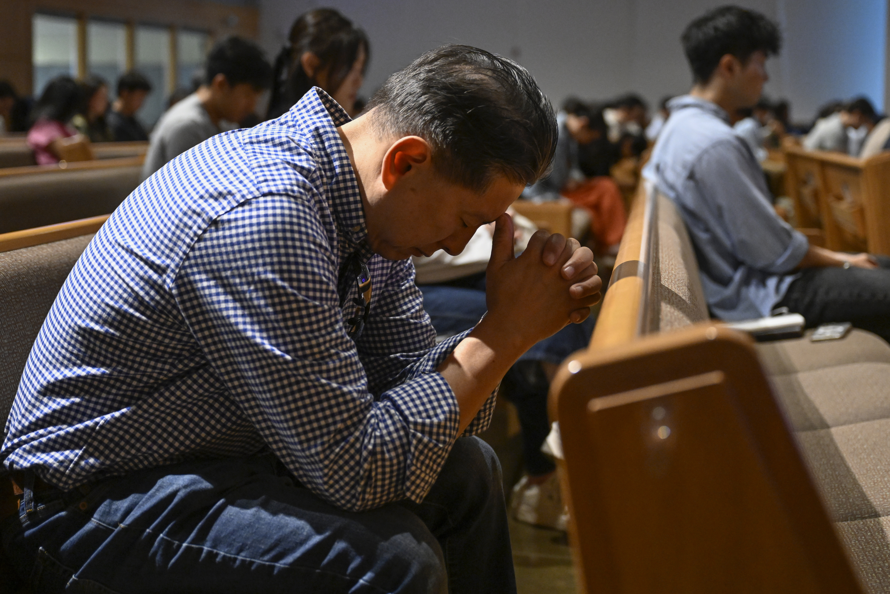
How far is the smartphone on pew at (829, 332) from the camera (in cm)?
182.6
